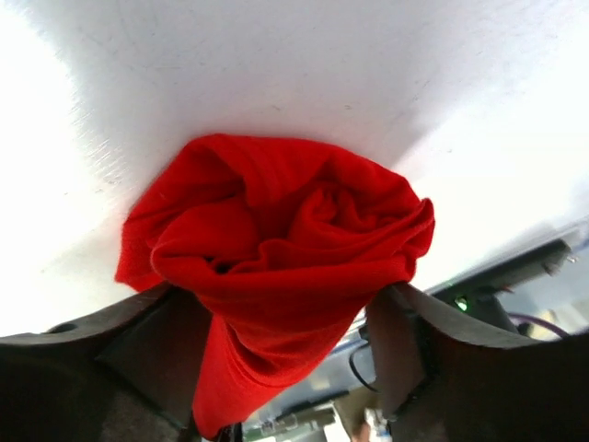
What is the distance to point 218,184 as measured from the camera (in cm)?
11.3

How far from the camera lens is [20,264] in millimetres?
129

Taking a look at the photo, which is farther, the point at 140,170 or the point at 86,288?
the point at 86,288

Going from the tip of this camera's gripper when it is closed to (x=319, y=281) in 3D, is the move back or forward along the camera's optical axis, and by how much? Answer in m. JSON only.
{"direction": "back", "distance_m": 0.040}

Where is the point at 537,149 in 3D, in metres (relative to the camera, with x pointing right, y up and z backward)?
(0.114, 0.034, -0.174)

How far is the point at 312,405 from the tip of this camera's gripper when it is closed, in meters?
0.765

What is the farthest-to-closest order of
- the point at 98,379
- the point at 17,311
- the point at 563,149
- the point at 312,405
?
1. the point at 312,405
2. the point at 563,149
3. the point at 17,311
4. the point at 98,379

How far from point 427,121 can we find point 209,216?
8.5cm

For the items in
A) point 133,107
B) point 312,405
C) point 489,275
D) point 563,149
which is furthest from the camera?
point 312,405

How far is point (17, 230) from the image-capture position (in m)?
0.115

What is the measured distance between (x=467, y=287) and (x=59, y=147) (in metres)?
0.326

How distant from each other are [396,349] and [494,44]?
9.7 centimetres

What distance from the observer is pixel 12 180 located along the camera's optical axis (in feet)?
0.325

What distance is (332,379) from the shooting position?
0.637 m

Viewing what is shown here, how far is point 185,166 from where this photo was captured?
10.7 centimetres

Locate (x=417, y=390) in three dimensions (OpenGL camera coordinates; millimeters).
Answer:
(25, -38, -79)

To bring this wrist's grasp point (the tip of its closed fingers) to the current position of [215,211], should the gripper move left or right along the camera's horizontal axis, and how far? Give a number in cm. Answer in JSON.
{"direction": "left", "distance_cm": 2.2}

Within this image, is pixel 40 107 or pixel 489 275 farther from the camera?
pixel 489 275

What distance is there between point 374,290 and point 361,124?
5.5cm

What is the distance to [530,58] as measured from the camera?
12.1 centimetres

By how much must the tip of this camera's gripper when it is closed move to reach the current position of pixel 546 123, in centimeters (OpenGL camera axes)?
(11.3, 6.0, -0.8)

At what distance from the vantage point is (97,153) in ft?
0.329

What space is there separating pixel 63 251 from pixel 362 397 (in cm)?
111.9

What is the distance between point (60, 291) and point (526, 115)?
20.8cm

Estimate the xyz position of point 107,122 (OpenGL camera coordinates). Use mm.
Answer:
(-51, 25, -93)

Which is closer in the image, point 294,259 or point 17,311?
point 294,259

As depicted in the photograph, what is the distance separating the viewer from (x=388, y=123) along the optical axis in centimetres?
12.7
